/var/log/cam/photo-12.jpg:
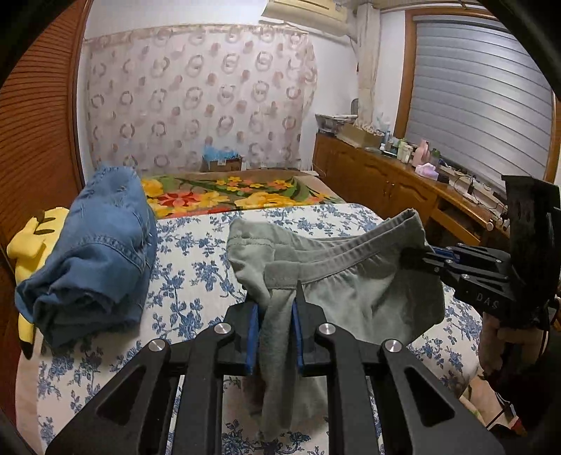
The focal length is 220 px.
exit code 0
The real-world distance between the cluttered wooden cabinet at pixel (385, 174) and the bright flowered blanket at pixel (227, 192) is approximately 112 centimetres.
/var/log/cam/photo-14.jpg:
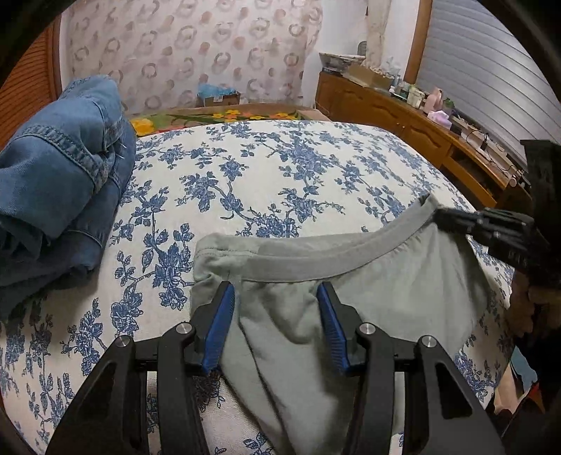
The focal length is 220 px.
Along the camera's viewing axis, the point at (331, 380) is 9 centimetres out.
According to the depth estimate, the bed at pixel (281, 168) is 22 centimetres from the camera.
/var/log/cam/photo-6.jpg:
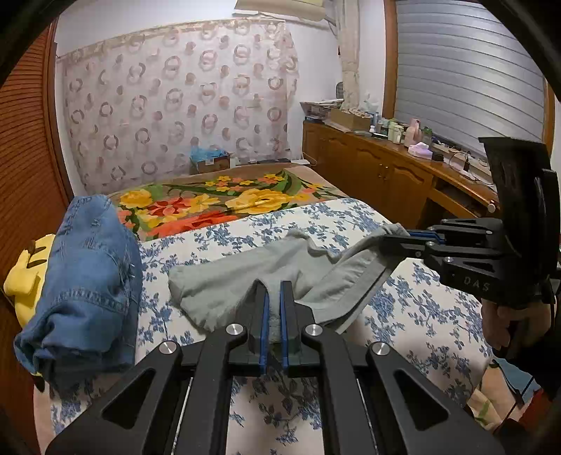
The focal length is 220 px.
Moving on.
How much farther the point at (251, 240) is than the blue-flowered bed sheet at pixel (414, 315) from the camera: 13 centimetres.
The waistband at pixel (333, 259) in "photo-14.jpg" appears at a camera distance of 14 centimetres.
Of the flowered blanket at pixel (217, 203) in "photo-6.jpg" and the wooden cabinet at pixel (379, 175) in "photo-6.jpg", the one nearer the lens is the flowered blanket.
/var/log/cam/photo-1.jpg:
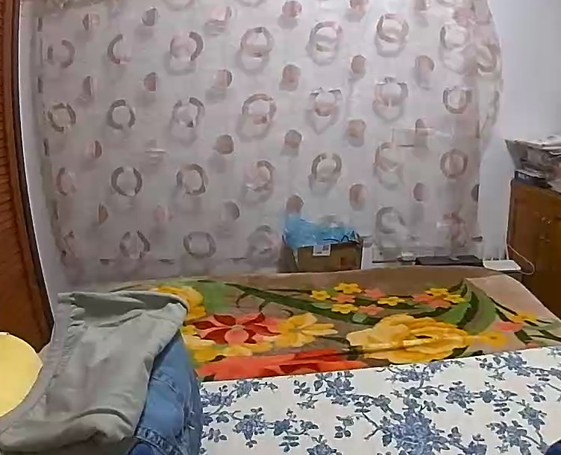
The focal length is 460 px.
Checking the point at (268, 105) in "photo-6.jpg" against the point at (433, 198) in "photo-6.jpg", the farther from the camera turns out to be the point at (268, 105) in "photo-6.jpg".
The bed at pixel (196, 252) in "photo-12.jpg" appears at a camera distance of 32 centimetres.
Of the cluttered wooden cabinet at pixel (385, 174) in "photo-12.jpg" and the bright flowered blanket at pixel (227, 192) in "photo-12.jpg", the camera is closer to the bright flowered blanket.
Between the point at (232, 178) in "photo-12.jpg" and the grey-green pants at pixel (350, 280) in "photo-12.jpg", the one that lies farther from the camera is the point at (232, 178) in "photo-12.jpg".
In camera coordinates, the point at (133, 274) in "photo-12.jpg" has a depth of 18 centimetres.
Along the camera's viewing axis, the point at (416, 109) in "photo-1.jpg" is 207 centimetres out.
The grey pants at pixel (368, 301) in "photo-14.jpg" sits 13 centimetres from the camera.
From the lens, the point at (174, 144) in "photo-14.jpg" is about 24 centimetres away.
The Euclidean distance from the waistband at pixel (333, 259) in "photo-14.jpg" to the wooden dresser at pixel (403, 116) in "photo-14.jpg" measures 149 centimetres.
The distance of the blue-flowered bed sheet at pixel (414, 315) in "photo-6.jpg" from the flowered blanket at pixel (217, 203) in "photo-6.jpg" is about 95 centimetres.
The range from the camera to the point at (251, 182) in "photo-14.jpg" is 20 centimetres.
